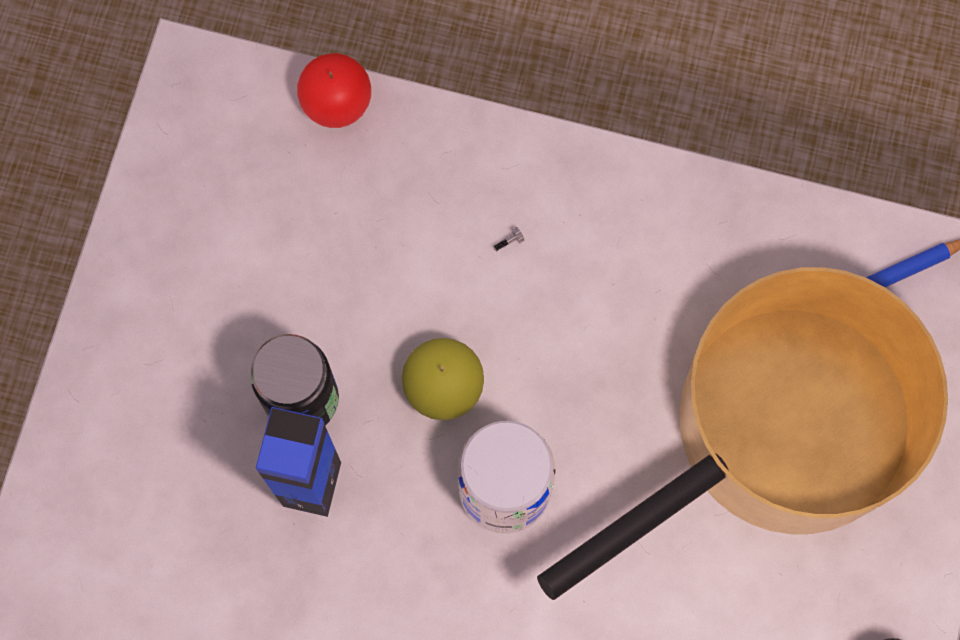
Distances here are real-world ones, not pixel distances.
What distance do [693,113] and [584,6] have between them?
0.21 meters

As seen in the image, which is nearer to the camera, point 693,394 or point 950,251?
point 693,394

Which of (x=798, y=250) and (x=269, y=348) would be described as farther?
(x=798, y=250)

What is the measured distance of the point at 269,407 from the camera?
4.658 ft

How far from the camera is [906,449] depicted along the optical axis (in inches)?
58.80

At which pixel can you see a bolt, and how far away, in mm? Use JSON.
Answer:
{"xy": [510, 239], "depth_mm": 1541}

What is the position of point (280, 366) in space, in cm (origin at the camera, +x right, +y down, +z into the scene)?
(-15.6, 3.6, 140.9)

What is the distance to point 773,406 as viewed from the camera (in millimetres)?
1510

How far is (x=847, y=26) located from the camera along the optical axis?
97.00 inches

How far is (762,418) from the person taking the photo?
4.946ft

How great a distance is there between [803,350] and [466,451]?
0.32 m

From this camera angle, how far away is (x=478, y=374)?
1472 mm

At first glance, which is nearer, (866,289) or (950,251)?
(866,289)

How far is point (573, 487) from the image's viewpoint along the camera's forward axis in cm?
149.7

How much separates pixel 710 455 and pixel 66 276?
123.3cm

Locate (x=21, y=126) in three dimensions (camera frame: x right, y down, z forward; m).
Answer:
(-0.619, -0.261, 2.429)

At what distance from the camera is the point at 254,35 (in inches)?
96.92

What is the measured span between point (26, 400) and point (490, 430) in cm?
111.4

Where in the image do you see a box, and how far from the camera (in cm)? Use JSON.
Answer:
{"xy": [299, 461], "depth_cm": 131.1}
